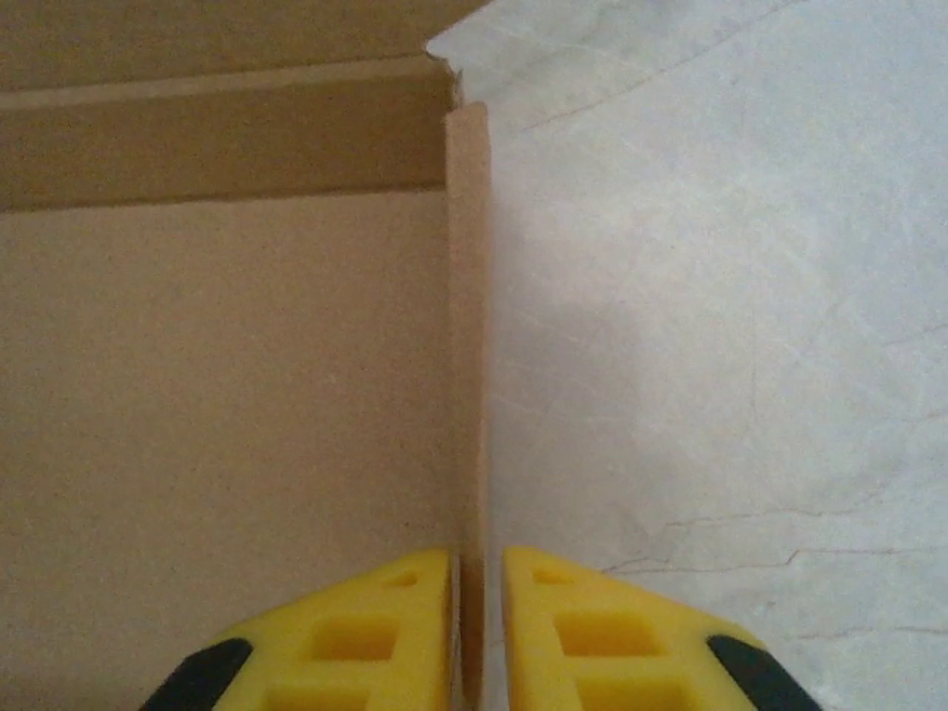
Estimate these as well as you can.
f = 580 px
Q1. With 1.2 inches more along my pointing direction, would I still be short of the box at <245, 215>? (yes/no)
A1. yes

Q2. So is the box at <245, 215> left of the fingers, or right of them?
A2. left

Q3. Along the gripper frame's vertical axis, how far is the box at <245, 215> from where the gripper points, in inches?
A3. up by 1.7 inches

